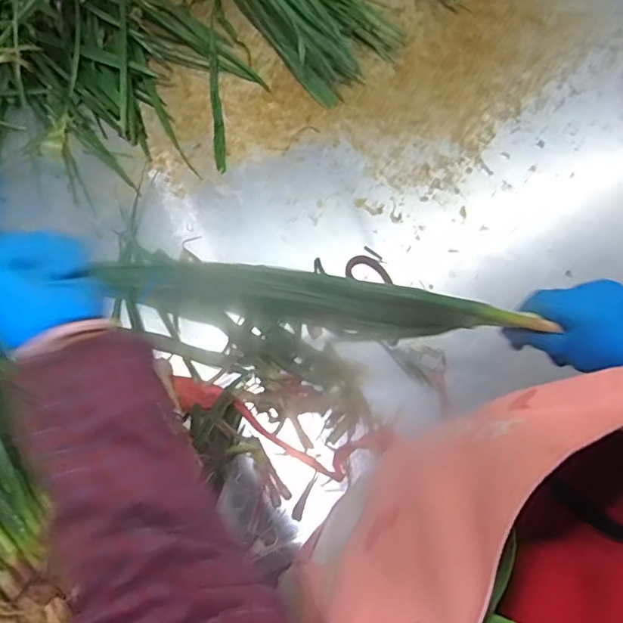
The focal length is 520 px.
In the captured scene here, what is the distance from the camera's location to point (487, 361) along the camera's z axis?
2.068 ft

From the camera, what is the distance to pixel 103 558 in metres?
0.29

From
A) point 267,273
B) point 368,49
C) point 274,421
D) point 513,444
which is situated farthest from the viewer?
point 368,49

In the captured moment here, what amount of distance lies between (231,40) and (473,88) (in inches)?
14.49

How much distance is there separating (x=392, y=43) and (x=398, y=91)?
78 millimetres

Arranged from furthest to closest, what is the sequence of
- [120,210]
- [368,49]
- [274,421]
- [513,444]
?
[368,49] > [120,210] > [274,421] > [513,444]

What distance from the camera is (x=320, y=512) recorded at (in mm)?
581

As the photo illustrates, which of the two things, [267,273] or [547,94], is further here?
[547,94]

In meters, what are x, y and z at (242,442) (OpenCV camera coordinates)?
(-0.080, 0.152, 0.602)

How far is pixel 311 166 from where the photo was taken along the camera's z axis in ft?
2.38

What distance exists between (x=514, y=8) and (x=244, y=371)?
0.69 m

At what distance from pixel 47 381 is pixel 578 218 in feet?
2.18

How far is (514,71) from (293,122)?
13.10 inches

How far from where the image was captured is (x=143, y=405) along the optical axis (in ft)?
1.10

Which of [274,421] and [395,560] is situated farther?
[274,421]

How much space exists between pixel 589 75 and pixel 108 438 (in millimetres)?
803

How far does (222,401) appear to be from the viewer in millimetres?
615

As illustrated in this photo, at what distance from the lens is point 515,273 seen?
2.201 ft

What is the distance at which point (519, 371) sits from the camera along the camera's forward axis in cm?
62.4

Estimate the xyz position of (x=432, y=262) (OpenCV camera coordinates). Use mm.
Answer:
(157, -63, 676)

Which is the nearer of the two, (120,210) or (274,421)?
(274,421)

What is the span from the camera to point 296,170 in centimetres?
72.5

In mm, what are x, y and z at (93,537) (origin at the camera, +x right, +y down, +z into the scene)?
(-123, 128, 294)
